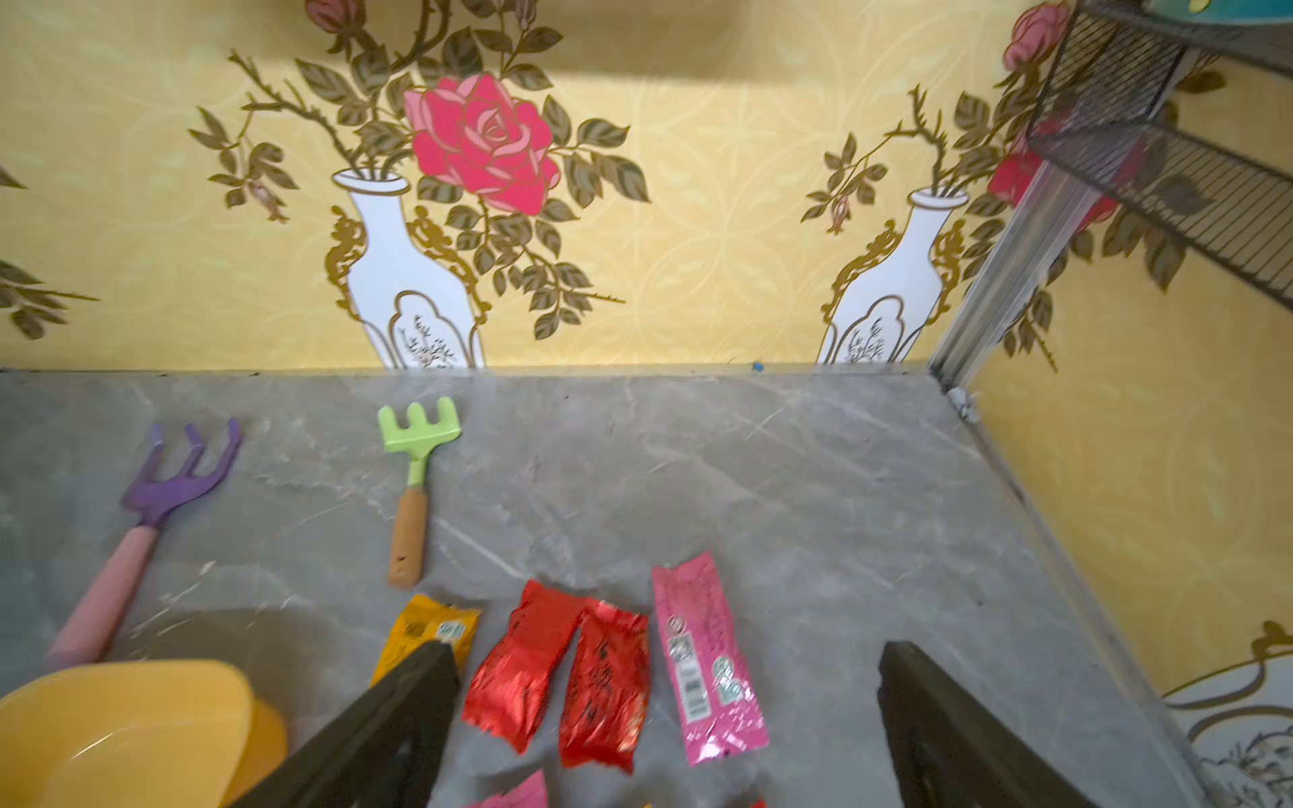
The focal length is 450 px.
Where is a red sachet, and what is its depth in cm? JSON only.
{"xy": [505, 708], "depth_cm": 31.2}
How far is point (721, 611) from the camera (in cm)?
34.0
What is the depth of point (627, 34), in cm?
36.3
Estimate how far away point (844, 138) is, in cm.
42.7
